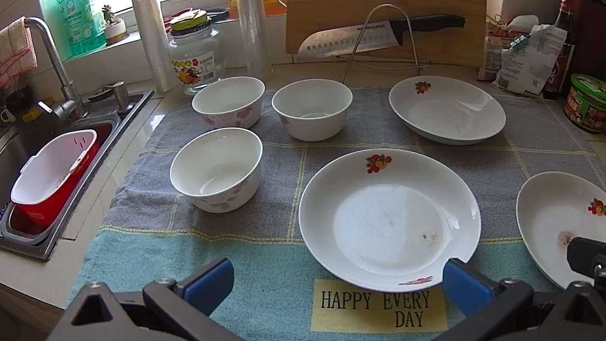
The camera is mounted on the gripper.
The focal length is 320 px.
Which direction on screen, down or up, brings the green-lidded jar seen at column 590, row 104 to the white plate seen at column 384, row 217?
Answer: Down.
Which way along the image's horizontal axis does the white plate seen at column 384, row 217 need to go to meet the green-lidded jar? Reply with left or right.
Answer: Right.
In this gripper camera view, is the white plate seen at column 384, row 217 narrow enough to fit between fingers that open to 4 inches? Answer yes or no.
Answer: No.
